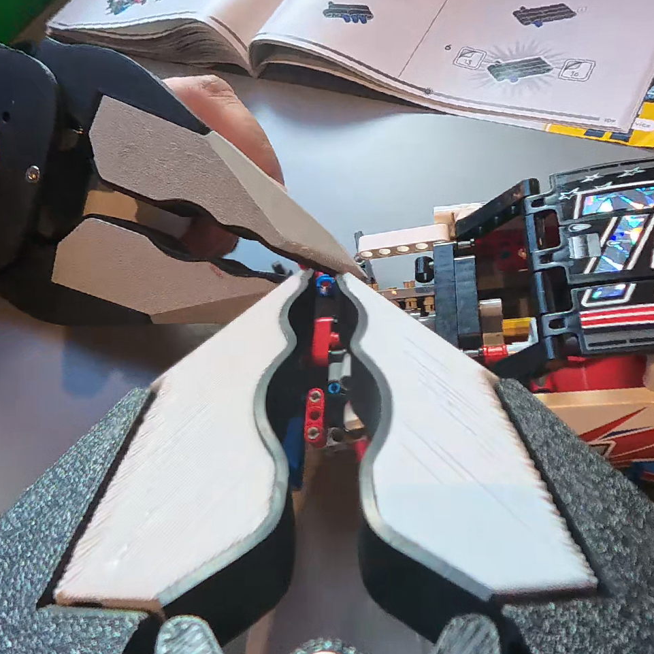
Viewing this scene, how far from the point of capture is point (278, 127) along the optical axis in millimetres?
364

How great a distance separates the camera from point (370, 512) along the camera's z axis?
0.073m

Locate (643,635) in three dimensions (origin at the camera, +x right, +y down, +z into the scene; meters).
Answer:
(0.035, 0.034, 0.059)

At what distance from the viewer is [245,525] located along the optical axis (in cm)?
7.1

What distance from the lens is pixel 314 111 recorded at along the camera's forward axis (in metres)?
0.360

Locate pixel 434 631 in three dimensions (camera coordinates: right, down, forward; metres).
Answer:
(0.014, 0.040, 0.071)

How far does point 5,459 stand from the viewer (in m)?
0.292

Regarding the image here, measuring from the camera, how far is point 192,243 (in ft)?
0.702

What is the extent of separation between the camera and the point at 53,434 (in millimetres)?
291

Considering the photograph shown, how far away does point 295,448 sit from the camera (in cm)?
21.6

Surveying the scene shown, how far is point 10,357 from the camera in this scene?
32.8 cm
